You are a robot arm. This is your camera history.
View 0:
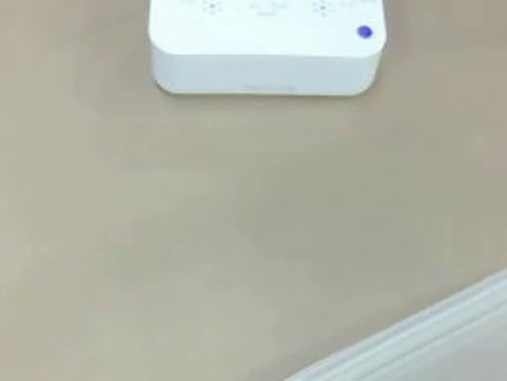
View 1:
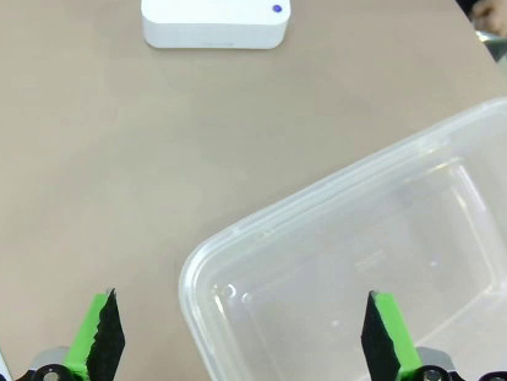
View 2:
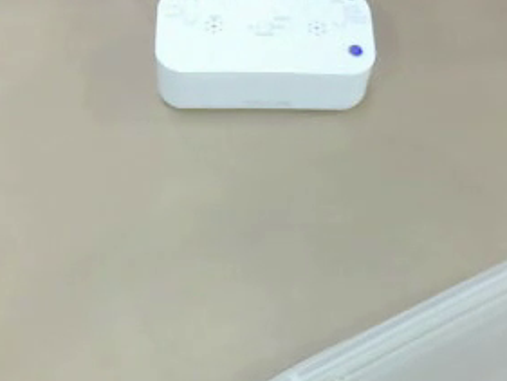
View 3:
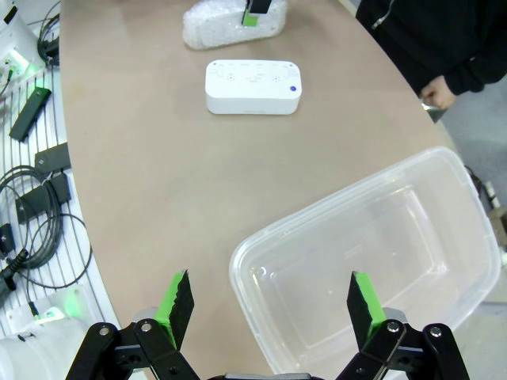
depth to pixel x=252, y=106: 40 centimeters
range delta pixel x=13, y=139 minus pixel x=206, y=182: 14 centimeters
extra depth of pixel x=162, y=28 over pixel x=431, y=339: 38 centimeters
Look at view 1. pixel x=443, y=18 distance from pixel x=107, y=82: 39 centimeters
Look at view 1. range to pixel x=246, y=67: 42 centimeters
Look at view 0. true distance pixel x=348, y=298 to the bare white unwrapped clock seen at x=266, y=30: 16 centimeters
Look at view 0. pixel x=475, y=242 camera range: 40 centimeters
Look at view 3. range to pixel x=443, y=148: 31 centimeters
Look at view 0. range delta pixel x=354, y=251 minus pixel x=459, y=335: 10 centimeters
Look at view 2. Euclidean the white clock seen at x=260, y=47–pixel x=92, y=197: 14 centimeters
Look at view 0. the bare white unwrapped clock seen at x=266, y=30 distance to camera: 40 centimeters
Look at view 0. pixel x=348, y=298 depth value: 39 centimeters
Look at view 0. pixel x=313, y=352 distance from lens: 37 centimeters
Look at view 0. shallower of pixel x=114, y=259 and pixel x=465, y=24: pixel x=114, y=259
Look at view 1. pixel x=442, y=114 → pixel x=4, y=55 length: 46 centimeters
